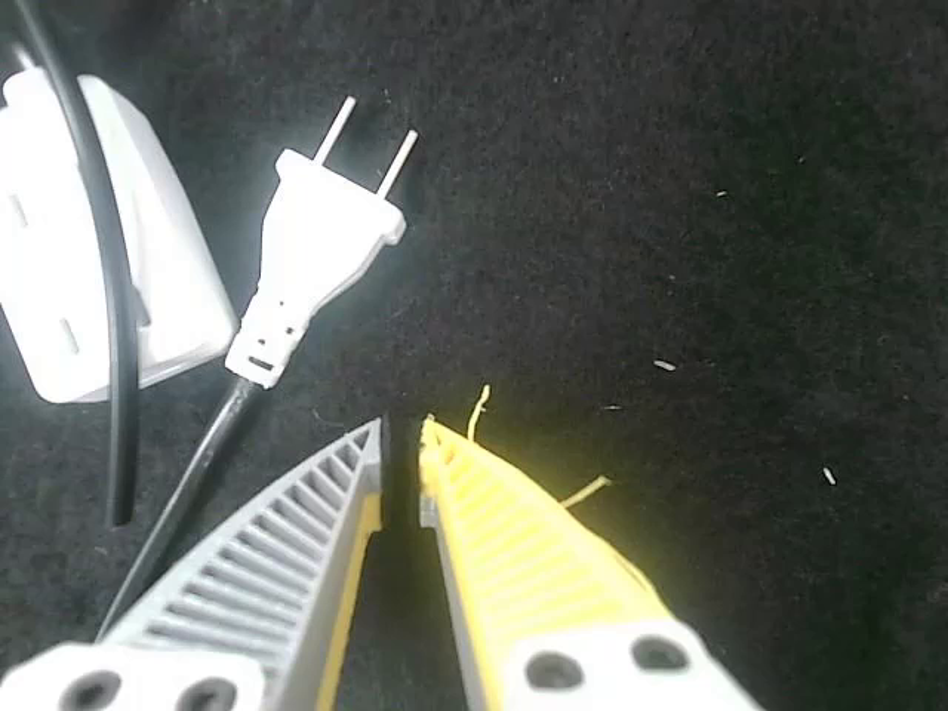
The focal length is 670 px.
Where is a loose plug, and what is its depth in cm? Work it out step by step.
Position in the image: (319, 245)
Edges: (263, 231), (373, 259)
Span in the image = √((373 − 263)² + (259 − 231)²) = 114 px
Physical span ≈ 2.2 cm
Distance from the camera = focal length × physical span / span in the image = 670 × 2.2 / 114 = 12.9 cm
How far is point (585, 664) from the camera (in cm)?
7.2
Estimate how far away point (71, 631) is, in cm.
13.0
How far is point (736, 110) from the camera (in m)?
0.133
